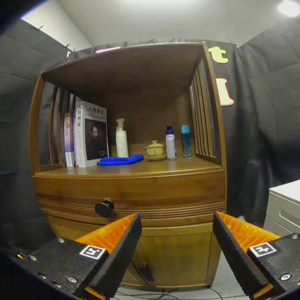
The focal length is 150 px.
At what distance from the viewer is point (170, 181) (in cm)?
30.0

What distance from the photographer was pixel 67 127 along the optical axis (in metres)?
0.545

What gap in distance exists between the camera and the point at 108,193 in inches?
12.51

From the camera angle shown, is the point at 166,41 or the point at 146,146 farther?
the point at 166,41

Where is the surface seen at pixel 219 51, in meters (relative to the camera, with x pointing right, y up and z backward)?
(0.586, 1.053, -1.020)

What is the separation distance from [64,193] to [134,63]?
470 millimetres

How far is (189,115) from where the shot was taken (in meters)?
0.650

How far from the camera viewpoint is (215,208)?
0.942ft

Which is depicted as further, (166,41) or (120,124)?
(166,41)

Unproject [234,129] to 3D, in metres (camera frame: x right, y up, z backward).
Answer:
(0.640, 0.188, -1.044)

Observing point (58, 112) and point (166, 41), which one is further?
point (166, 41)

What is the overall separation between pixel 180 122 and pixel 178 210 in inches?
18.36

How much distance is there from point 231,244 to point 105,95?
0.788 m

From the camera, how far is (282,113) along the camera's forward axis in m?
0.701

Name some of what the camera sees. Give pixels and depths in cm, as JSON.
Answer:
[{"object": "small yellow lidded cup", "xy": [154, 150], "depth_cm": 54.4}, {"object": "dark round knob", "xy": [104, 207], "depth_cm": 27.8}, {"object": "blue cloth", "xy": [120, 159], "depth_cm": 53.4}, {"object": "white pump bottle", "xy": [121, 139], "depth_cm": 58.9}, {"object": "wooden cabinet", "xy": [133, 195], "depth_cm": 31.0}, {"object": "countertop stand books", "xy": [88, 135], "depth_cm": 53.5}]

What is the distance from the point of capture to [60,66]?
1.154 ft

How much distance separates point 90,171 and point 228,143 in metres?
1.014

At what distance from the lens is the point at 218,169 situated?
294mm
